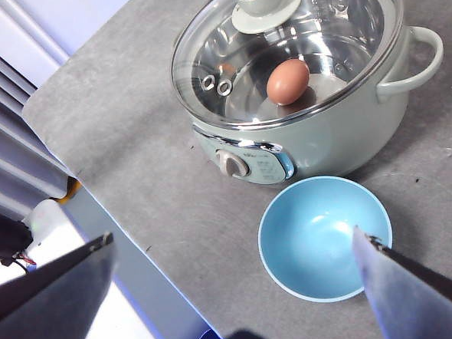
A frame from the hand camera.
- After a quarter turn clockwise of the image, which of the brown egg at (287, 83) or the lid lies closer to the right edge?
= the lid
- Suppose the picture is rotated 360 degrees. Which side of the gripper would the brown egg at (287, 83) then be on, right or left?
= right
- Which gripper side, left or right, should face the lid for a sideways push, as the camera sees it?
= right
